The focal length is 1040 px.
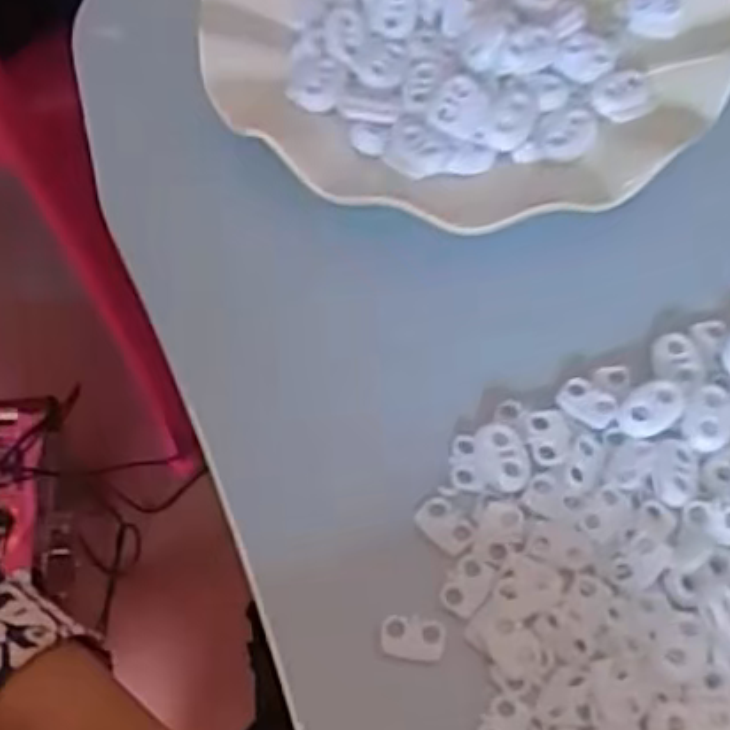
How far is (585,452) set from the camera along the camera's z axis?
1.038 feet

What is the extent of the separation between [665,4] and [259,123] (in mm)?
150

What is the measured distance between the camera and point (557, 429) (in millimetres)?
320

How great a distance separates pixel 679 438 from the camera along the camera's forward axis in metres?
0.315

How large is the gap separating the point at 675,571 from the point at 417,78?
0.186 m

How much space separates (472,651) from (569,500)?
55 millimetres

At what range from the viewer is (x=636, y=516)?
30.5 cm

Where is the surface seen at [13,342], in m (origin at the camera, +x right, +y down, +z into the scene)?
(-0.468, -0.022, 1.396)

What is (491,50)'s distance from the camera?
368mm

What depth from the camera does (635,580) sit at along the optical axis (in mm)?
292

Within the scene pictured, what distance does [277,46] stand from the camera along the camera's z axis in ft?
1.271

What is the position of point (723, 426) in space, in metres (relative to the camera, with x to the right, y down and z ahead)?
(0.109, 0.020, 0.317)

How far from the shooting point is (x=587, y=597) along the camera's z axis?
0.955ft

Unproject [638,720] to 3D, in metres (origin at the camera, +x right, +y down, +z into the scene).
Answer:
(0.074, 0.097, 0.270)

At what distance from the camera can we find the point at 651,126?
1.201 feet

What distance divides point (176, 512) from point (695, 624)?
0.891 metres
